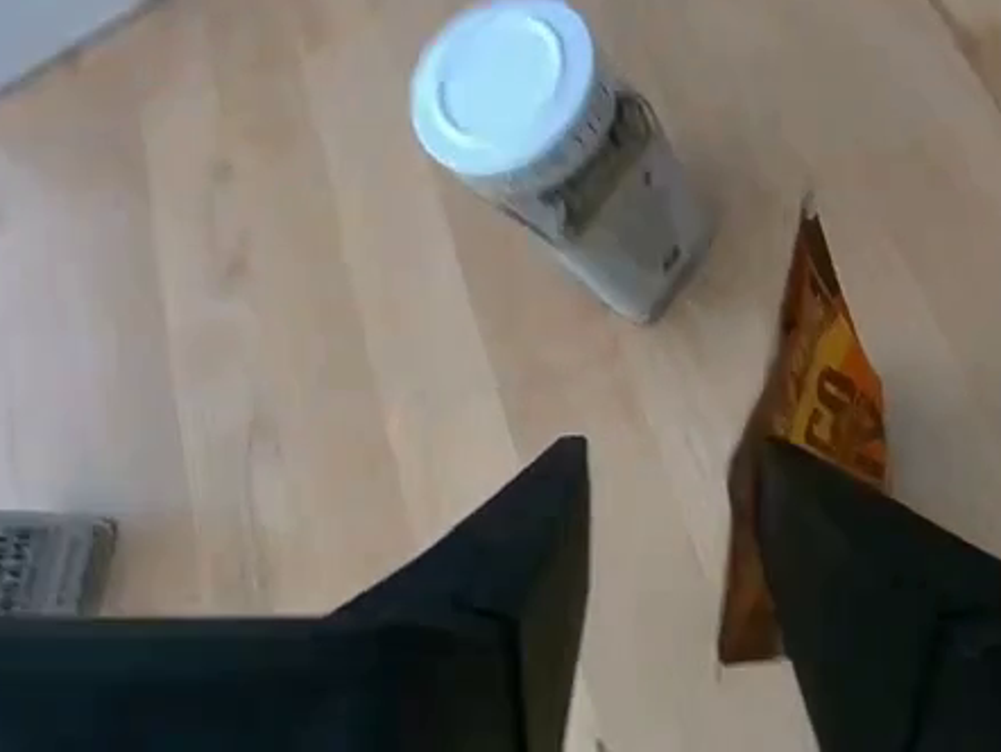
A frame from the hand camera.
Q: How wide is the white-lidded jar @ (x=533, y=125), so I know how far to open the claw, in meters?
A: Approx. 0.038m.
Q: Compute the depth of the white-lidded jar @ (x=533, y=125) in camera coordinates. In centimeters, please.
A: Approx. 15.3cm.
